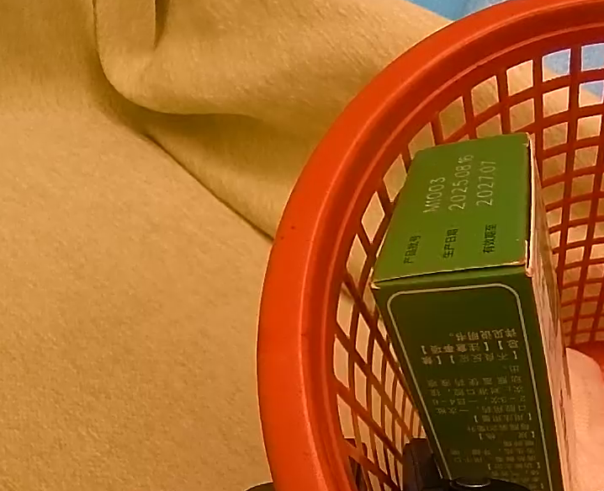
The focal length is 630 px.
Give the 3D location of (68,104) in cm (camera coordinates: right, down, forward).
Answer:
(-17.0, -10.1, 42.2)

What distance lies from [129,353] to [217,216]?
136 millimetres

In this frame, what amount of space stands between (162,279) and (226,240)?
57mm

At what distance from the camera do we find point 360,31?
0.32 metres

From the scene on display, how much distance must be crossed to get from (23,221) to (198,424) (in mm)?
186

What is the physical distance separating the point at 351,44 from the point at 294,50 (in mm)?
30

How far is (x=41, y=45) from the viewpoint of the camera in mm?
400

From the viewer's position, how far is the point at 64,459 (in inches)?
9.84

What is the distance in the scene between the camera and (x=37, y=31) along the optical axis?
15.51 inches

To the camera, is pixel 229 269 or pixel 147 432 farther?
pixel 229 269

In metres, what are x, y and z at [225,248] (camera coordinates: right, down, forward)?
(-0.050, 0.002, 0.410)

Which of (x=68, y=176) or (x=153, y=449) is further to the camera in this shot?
(x=68, y=176)

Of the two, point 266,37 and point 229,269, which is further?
point 229,269

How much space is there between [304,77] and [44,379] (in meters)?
0.20

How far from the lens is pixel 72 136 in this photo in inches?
16.76

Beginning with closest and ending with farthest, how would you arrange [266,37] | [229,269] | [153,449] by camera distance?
[153,449]
[266,37]
[229,269]

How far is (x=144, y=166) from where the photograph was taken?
43.4cm

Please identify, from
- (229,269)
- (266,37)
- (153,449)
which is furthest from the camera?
(229,269)

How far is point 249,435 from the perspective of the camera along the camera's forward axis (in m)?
0.30

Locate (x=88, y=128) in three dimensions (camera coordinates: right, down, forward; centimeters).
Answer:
(-15.7, -8.5, 43.2)

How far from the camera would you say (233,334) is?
0.35 metres

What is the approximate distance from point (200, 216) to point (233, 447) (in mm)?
182

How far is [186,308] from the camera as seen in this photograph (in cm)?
36.0
